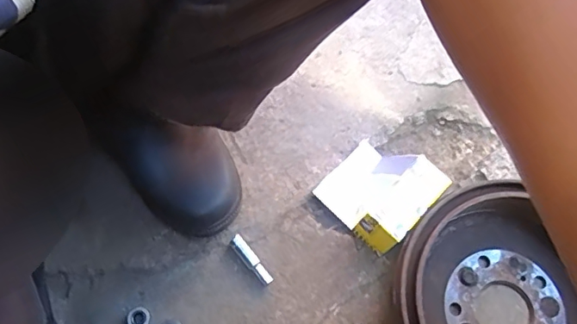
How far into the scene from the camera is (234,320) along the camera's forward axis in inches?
21.83

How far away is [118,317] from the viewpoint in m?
0.55

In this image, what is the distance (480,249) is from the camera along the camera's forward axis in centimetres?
58.7

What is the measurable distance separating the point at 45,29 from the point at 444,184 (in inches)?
16.71

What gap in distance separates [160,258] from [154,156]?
0.12 meters

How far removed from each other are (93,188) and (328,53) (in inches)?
13.70

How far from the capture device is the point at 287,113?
2.130ft

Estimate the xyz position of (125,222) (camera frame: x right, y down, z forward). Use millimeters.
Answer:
(-188, 70, 580)

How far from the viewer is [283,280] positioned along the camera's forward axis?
1.877 ft

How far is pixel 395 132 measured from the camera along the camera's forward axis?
25.94 inches

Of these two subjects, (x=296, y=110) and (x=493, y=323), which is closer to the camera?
(x=493, y=323)

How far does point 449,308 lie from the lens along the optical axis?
56.3 cm

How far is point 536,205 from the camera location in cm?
16.6

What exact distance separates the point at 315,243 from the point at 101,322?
0.25 m

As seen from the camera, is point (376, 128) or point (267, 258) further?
point (376, 128)

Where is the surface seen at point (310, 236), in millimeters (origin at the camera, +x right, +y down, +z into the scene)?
(26, 88, 596)

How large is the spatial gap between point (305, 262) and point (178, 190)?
167mm

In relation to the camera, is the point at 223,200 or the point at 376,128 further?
the point at 376,128

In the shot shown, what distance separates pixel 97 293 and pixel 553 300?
513 mm

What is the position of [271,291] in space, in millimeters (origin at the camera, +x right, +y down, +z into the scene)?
(-19, 146, 567)

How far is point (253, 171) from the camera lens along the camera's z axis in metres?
0.62
